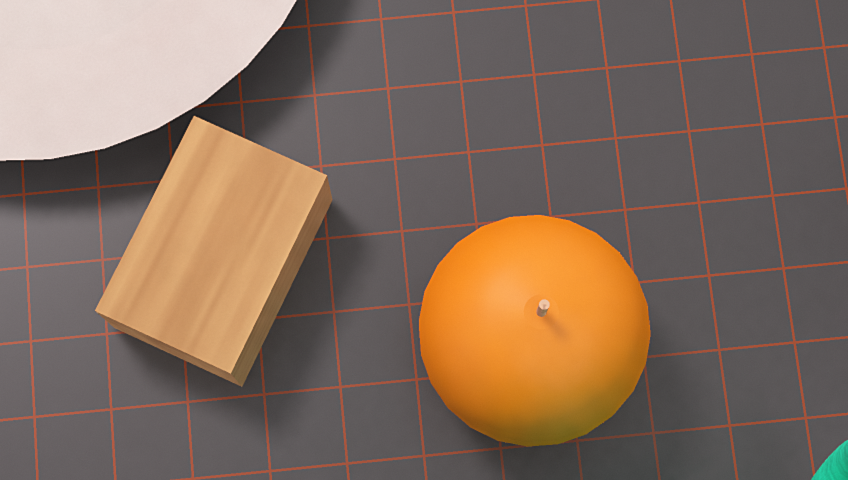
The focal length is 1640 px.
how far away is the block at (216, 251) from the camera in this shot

Roughly 432 millimeters.

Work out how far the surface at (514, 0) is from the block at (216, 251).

Best guess: 117 millimeters.

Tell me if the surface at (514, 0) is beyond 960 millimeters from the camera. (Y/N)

N.

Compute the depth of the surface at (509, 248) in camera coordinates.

I'd estimate 408 millimeters.

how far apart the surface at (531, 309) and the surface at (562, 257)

About 16 millimeters apart.

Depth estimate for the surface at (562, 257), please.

Depth: 406 millimeters.

